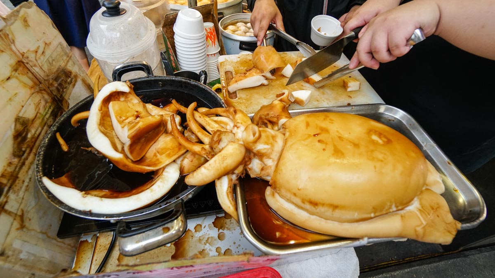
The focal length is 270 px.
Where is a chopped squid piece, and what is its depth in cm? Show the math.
Position in the image: (247, 80)
Edges: (227, 87), (263, 76)
Apparent size = sqrt((263 - 227)**2 + (87 - 76)**2) = 38 px
True size ~ 9.8 cm
Distance from the camera = focal length * true size / apparent size = 270 * 9.8 / 38 = 69.6 cm
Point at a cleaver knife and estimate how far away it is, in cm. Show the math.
Position in the image: (333, 58)
Edges: (285, 84), (420, 29)
Apparent size = sqrt((420 - 285)**2 + (84 - 29)**2) = 146 px
True size ~ 35.2 cm
Distance from the camera = focal length * true size / apparent size = 270 * 35.2 / 146 = 65.1 cm
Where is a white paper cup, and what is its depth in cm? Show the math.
Position in the image: (189, 41)
Edges: (173, 39), (206, 43)
Apparent size = sqrt((206 - 173)**2 + (43 - 39)**2) = 33 px
True size ~ 8.2 cm
Distance from the camera = focal length * true size / apparent size = 270 * 8.2 / 33 = 67.1 cm
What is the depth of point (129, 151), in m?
0.445
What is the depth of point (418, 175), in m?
0.402
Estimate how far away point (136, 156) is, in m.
0.449
